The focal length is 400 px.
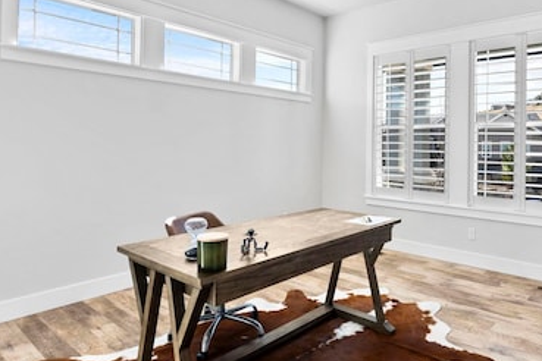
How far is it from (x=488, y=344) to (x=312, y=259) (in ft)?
4.44

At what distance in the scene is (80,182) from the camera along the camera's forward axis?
11.2ft

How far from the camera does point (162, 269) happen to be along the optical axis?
180 centimetres

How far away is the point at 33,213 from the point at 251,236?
2.00m

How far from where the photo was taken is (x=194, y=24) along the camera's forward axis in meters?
3.90

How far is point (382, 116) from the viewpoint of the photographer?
15.3 feet

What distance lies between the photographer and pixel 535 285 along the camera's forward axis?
10.9 ft

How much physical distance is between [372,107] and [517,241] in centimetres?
217

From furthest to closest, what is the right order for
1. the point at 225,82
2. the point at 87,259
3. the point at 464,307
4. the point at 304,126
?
1. the point at 304,126
2. the point at 225,82
3. the point at 87,259
4. the point at 464,307

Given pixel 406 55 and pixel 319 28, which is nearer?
pixel 406 55

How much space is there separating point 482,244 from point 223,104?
2.97 m

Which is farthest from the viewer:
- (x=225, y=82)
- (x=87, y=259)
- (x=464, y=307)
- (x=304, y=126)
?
(x=304, y=126)

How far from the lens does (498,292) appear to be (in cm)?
322

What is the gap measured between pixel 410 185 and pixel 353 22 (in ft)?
7.14

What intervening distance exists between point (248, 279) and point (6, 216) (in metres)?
2.17

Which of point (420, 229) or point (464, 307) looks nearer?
point (464, 307)

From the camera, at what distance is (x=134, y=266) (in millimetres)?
2057

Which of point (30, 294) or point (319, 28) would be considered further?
point (319, 28)

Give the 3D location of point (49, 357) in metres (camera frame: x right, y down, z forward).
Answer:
(-1.22, 0.99, 2.66)

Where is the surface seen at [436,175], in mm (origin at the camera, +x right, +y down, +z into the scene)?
(1811, -54, 4167)

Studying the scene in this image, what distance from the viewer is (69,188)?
133 inches

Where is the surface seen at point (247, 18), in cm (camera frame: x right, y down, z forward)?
(-24, -176, 431)

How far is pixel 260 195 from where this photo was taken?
4.64 metres
